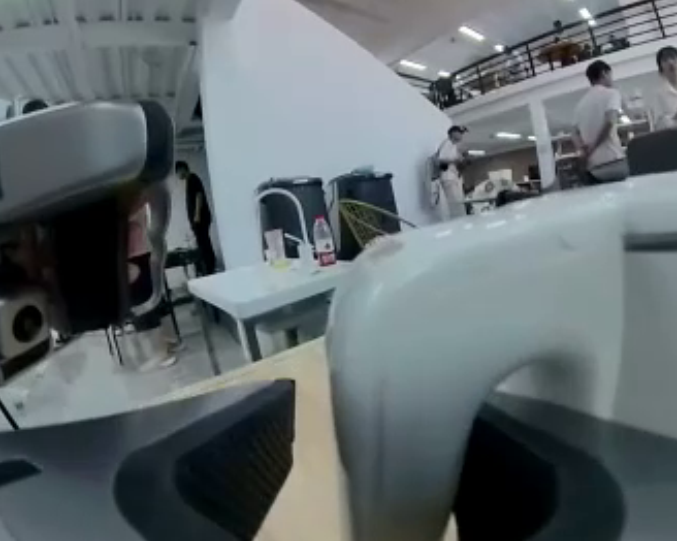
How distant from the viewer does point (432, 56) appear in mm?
6195

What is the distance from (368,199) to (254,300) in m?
2.48

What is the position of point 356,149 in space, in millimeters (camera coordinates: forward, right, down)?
(3526, 199, -1434)

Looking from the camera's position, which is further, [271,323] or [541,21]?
[541,21]

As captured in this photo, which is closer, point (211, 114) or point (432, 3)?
point (211, 114)

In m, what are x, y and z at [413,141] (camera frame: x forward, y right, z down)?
(4.343, 1.126, -1.934)

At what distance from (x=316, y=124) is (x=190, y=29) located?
5.091 ft

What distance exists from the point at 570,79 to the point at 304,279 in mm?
6111

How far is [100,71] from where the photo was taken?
8.531 feet

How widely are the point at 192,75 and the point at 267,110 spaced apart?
1.04 meters

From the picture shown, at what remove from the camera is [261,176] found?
2658 millimetres

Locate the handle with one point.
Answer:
(399, 385)

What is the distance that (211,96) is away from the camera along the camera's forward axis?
82.23 inches

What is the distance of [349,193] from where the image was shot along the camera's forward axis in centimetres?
315.2

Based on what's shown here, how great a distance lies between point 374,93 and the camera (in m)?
3.73

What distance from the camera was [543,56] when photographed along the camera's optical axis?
4496mm

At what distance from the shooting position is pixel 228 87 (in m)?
2.15

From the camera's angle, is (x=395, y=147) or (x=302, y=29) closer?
(x=302, y=29)
